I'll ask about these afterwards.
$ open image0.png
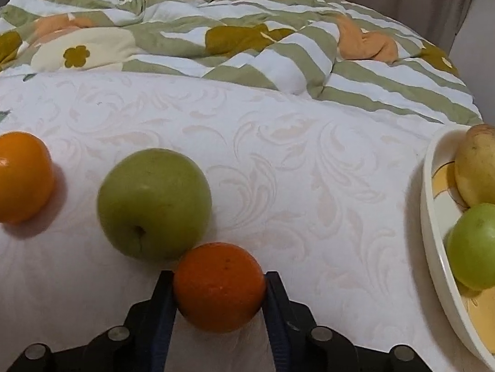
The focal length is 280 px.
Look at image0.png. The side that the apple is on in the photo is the left.
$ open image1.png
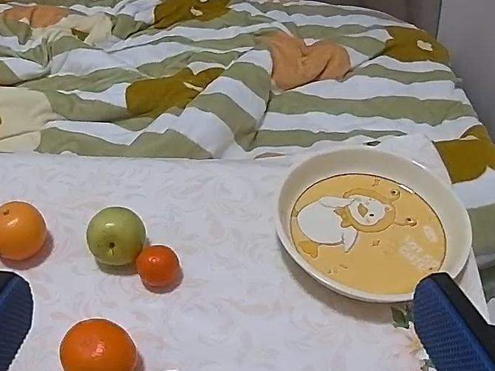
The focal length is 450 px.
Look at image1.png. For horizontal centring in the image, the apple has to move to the right.
